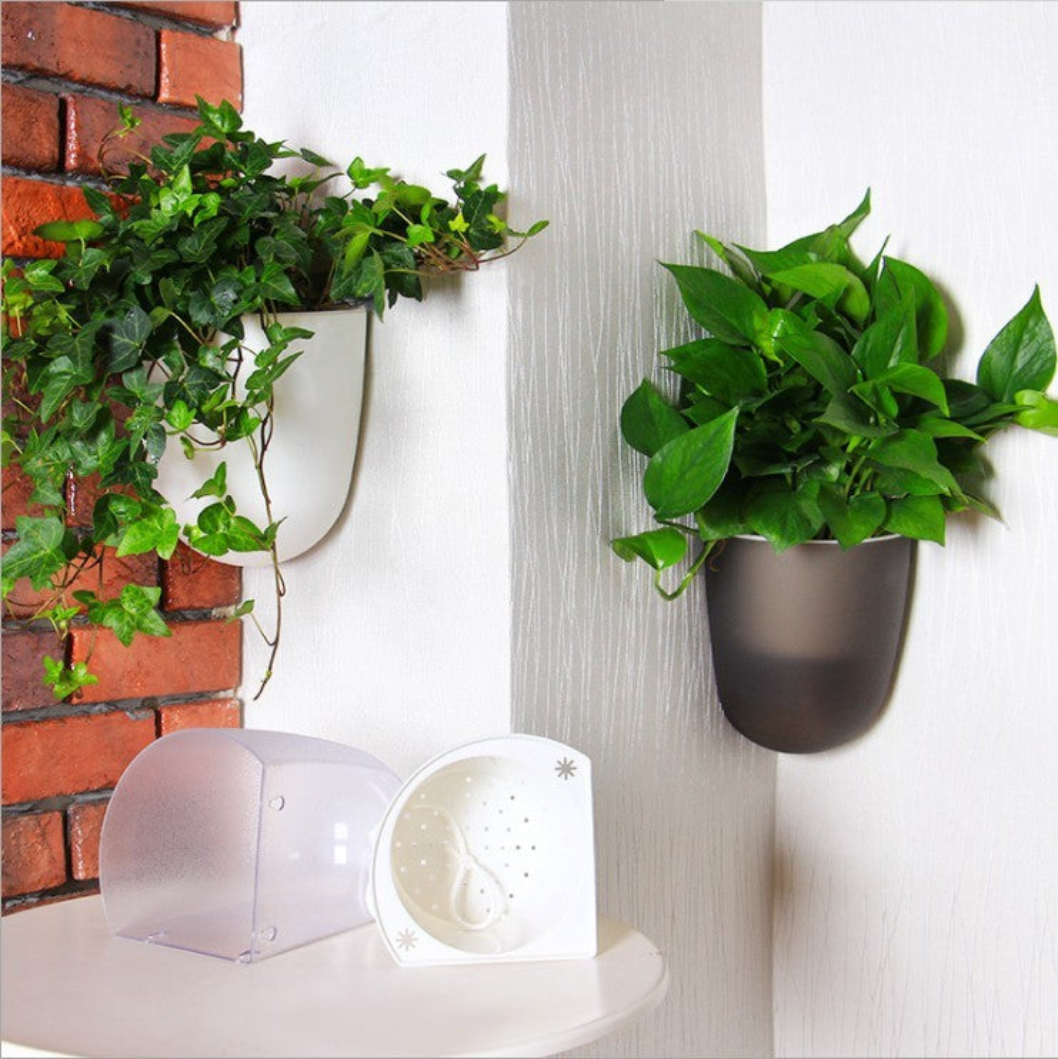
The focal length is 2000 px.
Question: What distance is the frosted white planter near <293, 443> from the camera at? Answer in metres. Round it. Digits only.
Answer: 1.38

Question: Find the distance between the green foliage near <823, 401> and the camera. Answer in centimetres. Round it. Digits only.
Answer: 142

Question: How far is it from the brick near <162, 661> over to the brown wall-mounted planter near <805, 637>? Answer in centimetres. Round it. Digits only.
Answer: 47

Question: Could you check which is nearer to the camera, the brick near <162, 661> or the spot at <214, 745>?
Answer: spot at <214, 745>

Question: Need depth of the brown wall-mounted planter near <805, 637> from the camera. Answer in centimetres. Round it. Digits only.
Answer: 144

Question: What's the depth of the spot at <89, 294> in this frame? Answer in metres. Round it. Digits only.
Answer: 1.34

